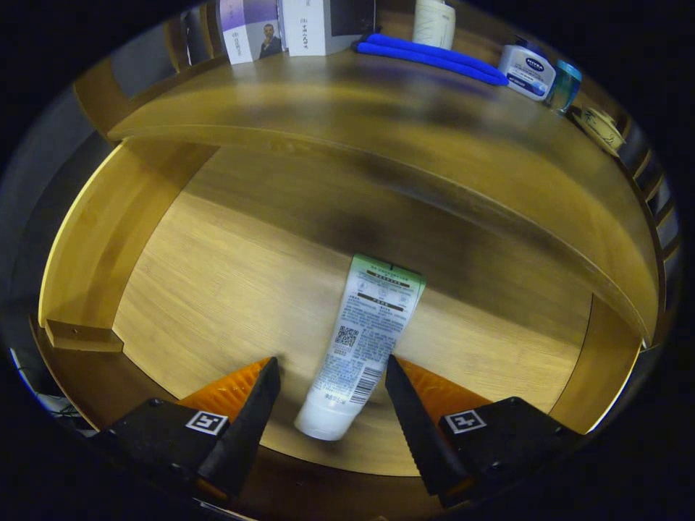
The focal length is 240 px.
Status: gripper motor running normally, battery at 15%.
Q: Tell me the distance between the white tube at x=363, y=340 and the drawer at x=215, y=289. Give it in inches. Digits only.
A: 4.7
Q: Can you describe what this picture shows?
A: A gripper with two dark and orange fingers reaches toward a white and green tube lying in an open wooden drawer, with boxes, bottles and a blue strip on the surface above.
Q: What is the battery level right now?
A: The battery is at 15%.
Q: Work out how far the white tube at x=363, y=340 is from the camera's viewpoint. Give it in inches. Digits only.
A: 5.6
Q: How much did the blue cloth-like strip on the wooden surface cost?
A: Can't tell from the photo.
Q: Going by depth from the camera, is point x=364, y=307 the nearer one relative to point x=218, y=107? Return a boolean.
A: false
